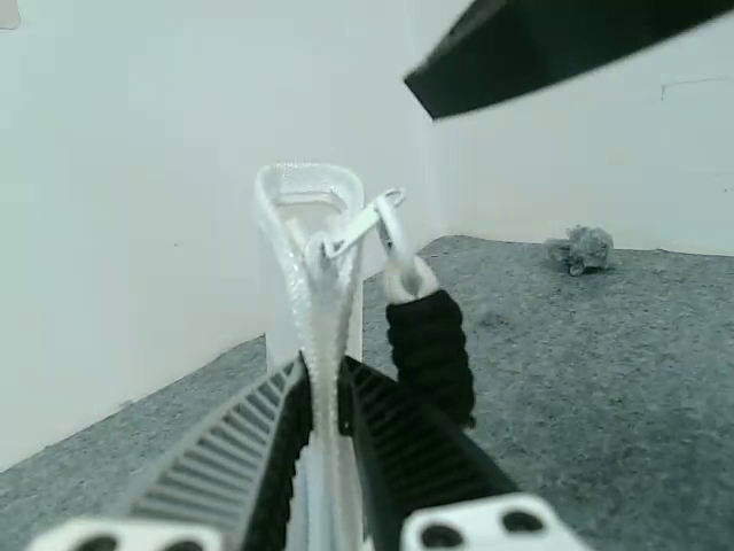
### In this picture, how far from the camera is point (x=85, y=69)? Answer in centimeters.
41.8 cm.

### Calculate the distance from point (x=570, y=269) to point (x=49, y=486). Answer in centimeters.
45.8 cm.

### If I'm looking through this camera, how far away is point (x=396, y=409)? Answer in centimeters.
10.4 cm.

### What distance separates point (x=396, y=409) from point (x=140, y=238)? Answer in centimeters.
42.2 cm.

